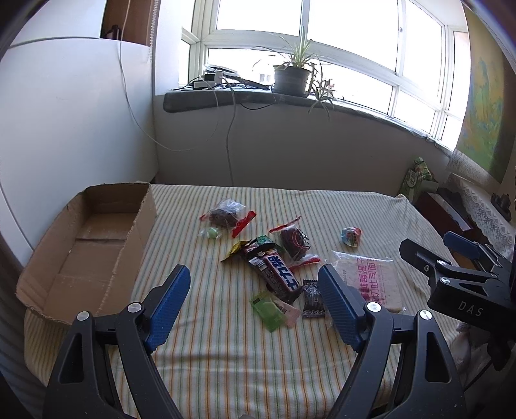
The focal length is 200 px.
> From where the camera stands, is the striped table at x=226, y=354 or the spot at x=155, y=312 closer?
spot at x=155, y=312
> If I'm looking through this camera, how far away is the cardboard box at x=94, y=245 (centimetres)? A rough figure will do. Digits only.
25
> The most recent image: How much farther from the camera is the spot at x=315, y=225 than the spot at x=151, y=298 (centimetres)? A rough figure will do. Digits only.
28
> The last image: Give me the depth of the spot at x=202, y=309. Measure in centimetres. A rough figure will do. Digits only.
21
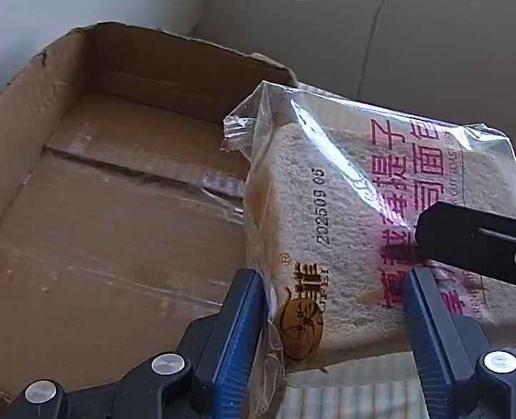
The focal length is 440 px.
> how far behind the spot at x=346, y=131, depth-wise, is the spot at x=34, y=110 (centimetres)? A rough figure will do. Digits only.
9
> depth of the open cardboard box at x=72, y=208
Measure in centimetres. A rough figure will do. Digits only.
25
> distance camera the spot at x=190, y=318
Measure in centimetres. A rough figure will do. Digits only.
23
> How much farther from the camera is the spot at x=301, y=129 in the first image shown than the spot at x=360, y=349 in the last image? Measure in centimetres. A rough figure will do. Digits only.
56
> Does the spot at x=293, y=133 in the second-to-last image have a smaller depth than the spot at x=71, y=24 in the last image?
No.
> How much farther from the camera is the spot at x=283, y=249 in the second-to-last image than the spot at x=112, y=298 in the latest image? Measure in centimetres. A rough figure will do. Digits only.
7
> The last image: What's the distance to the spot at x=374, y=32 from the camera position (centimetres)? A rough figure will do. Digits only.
68
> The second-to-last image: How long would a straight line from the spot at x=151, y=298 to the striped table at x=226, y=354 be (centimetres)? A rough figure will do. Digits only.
14
